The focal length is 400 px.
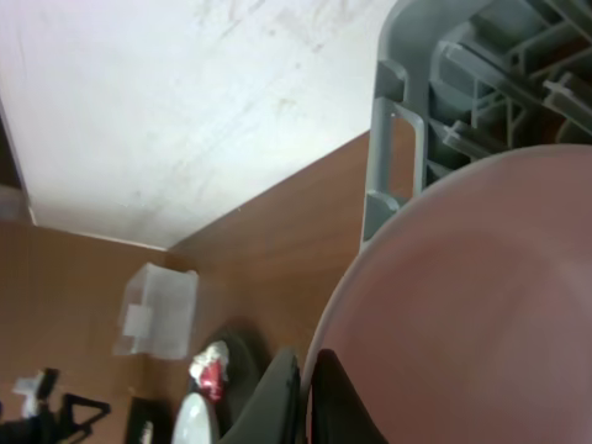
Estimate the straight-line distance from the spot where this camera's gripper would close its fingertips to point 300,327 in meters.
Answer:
0.39

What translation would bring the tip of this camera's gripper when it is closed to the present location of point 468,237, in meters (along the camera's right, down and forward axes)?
(0.048, -0.030, 0.018)

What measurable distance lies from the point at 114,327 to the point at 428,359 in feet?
3.88

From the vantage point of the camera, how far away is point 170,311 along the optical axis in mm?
849

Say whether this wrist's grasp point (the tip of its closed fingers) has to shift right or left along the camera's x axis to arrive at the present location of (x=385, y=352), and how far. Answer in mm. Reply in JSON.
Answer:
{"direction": "right", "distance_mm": 25}

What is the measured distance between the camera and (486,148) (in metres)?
0.27

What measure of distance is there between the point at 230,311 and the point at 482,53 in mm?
539

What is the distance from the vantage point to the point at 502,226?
0.368ft

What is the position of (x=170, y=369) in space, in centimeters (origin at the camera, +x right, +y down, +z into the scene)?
(-28.5, 33.6, 91.3)

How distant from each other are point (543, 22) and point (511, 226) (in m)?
0.23

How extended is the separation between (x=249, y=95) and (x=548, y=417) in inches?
14.34

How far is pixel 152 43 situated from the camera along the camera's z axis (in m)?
0.35

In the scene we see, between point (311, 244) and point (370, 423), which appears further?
point (311, 244)

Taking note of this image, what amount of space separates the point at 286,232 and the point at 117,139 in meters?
0.26

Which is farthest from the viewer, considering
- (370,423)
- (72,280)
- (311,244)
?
(72,280)

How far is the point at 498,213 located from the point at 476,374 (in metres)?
0.05

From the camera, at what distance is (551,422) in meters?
0.12

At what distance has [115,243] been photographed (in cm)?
117.1

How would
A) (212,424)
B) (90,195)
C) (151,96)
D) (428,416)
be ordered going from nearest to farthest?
(428,416)
(151,96)
(212,424)
(90,195)

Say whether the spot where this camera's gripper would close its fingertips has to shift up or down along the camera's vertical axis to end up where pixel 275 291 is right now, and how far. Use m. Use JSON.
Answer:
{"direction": "down", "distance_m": 0.061}

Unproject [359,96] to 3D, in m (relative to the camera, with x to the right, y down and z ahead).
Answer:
(0.062, -0.122, 0.388)

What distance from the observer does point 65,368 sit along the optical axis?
1048 millimetres

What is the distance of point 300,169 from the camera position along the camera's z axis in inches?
22.39

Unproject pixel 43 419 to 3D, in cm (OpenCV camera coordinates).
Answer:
(-38.8, 30.5, 61.6)

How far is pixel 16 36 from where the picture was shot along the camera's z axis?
358 mm

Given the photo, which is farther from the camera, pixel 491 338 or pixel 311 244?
pixel 311 244

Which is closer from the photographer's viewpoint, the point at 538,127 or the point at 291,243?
the point at 538,127
